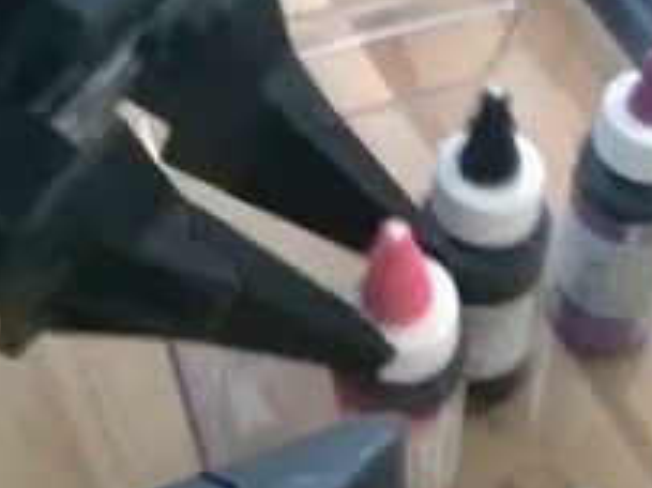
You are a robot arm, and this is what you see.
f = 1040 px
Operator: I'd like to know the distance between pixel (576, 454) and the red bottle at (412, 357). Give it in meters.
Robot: 0.109
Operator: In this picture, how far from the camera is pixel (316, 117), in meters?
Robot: 0.232
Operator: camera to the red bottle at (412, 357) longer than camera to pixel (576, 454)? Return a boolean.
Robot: false
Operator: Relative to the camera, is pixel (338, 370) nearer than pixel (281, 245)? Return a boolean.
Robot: true
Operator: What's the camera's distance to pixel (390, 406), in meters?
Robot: 0.235
